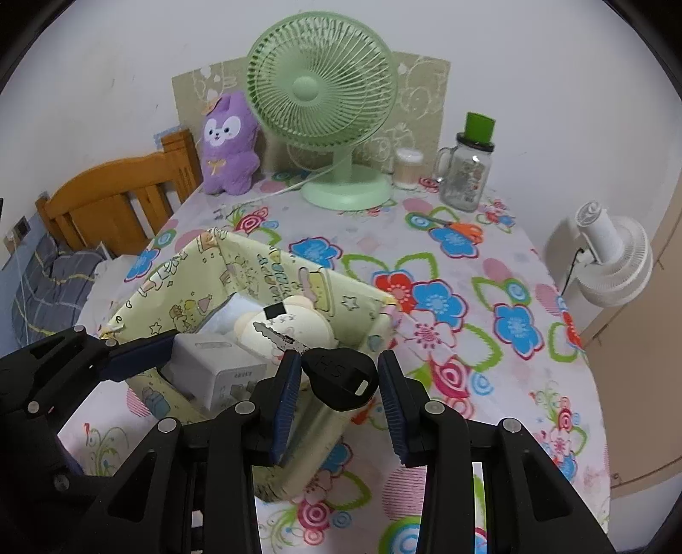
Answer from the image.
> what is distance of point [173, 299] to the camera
Somewhere near 215 millimeters.
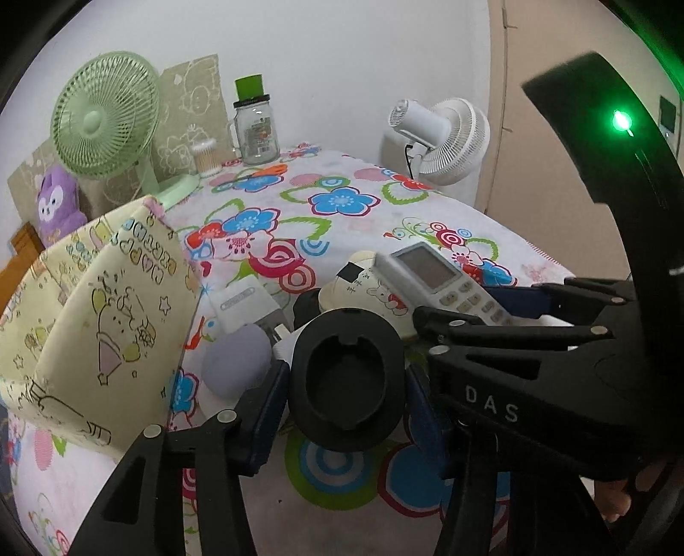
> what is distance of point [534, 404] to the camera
Somewhere near 46 millimeters.
